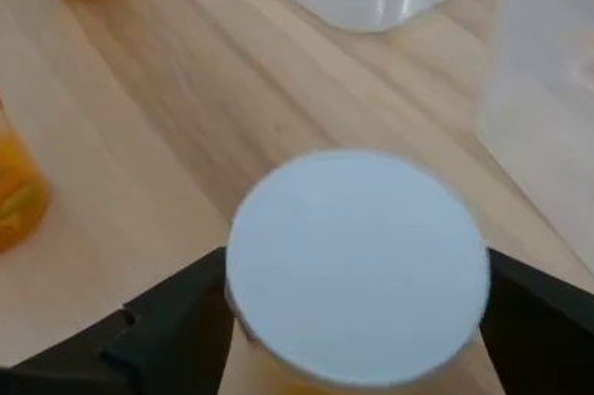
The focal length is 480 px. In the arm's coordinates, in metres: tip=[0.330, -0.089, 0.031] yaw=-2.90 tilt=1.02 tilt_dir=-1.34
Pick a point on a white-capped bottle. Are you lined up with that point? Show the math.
White-capped bottle: pixel (355, 291)
Spot straight below the gripper: (361, 265)
Error right in the picture ≈ -0.004 m
Error up in the picture ≈ -0.017 m
Picture right, in the arm's axes = (cos(yaw), sin(yaw)) = (cos(-2.90), sin(-2.90)) = (-0.971, -0.239)
Picture up, in the arm's axes = (-sin(yaw), cos(yaw)) = (0.239, -0.971)
Move = error right · picture right + error up · picture up = -0.004 · (-0.971, -0.239) + (-0.017) · (0.239, -0.971) = (0.000, 0.017) m
Goal = tip + move = (0.330, -0.089) + (0.000, 0.017) = (0.330, -0.072) m
Distance to move = √(0.000² + 0.017²) = 0.017 m
Lined up (within 0.02 m)? 0.017 < 0.02, so yes
